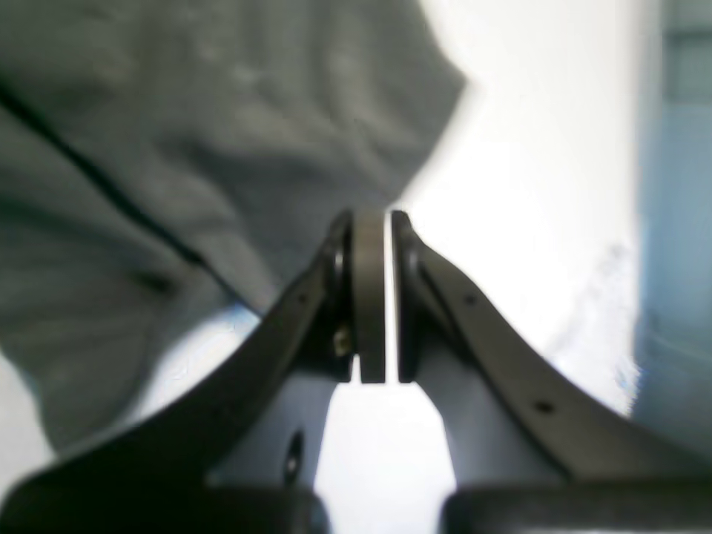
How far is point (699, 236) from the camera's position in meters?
0.683

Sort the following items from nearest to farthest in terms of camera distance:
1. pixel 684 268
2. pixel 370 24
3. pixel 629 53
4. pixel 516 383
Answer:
1. pixel 516 383
2. pixel 370 24
3. pixel 629 53
4. pixel 684 268

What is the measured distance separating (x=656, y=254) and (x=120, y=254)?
916mm

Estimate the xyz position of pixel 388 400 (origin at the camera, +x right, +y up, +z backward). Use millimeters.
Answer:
(28, -115, -349)

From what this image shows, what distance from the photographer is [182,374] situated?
21.5 centimetres

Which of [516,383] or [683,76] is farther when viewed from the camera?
[683,76]

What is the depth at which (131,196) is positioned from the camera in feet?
0.543

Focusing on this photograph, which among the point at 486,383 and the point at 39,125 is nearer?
the point at 486,383

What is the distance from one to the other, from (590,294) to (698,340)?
49.8cm

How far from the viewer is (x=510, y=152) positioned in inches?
13.88

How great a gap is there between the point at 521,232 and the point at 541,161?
0.072 meters

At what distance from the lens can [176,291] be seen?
19.1 centimetres

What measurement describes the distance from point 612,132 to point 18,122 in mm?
563

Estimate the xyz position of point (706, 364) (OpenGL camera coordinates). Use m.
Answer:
(0.829, -0.231, -0.907)

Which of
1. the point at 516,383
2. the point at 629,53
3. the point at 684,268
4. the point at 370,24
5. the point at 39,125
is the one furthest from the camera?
the point at 684,268

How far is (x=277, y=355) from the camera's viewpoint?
0.227ft

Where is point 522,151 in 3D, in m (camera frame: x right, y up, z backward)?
(0.153, 0.106, -0.364)

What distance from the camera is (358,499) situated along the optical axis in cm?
36.6

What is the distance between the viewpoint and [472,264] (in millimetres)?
370

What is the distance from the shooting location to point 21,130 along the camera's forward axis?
5.60 inches

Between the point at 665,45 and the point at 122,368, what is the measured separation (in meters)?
0.698

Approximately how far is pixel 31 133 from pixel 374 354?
141 millimetres
